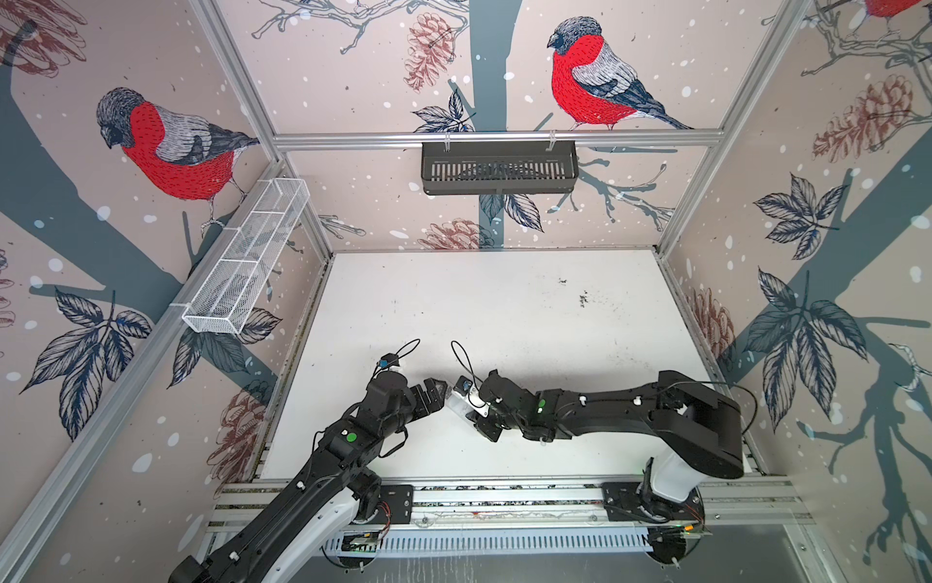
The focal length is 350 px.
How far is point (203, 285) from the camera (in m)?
0.688
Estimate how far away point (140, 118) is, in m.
0.618
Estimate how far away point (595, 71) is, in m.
0.865
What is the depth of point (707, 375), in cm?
94.6
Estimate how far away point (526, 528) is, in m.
0.721
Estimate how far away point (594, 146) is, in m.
1.013
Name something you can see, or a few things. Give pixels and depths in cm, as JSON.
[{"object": "white mesh wire tray", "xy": [223, 302], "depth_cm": 72.2}, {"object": "horizontal aluminium frame bar", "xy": [656, 139], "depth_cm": 94.4}, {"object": "aluminium mounting rail", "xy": [761, 502], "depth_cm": 75.0}, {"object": "black hanging wire basket", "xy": [446, 167], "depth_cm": 97.9}]
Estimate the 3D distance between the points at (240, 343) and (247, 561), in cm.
55.4
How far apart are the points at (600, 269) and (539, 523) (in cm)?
77.5
